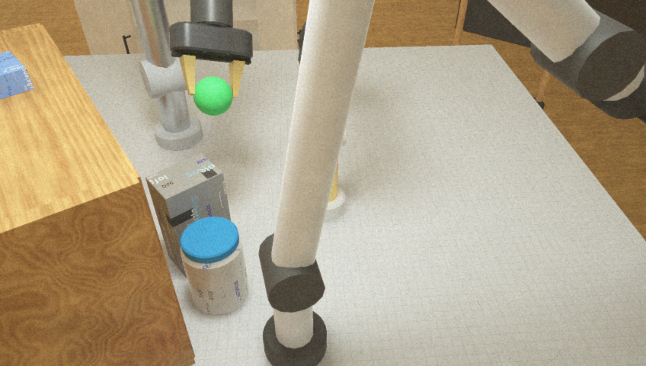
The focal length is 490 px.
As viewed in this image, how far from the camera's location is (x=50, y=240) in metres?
0.441

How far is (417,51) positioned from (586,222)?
742 mm

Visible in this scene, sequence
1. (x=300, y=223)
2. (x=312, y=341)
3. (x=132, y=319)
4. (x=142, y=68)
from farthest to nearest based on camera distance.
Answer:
(x=142, y=68) → (x=312, y=341) → (x=132, y=319) → (x=300, y=223)

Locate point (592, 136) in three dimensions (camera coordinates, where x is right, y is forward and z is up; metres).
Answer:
(1.421, 2.576, 0.247)

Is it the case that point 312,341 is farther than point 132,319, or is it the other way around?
point 312,341

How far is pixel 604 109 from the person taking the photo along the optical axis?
50.1cm

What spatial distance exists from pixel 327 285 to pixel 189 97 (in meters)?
0.680

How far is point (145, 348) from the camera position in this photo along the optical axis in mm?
589

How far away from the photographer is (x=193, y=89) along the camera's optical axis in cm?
69.6

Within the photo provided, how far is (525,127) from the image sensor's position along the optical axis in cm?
111.3

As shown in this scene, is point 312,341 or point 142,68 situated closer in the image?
point 312,341

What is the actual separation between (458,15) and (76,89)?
169.9 centimetres

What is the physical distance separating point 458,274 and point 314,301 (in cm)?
31.1

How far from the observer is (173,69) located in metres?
0.953

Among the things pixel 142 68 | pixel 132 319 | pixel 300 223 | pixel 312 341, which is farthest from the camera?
pixel 142 68

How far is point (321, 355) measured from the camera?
0.654 metres

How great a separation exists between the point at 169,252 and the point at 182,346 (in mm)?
203

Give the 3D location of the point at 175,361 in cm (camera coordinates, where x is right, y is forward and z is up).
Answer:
(-19.2, 63.6, -23.2)

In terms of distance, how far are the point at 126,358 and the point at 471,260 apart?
534 mm

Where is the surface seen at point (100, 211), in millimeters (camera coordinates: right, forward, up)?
(-207, 455, -27)

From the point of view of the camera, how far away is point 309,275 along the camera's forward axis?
1.771ft

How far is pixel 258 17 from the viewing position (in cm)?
229.2
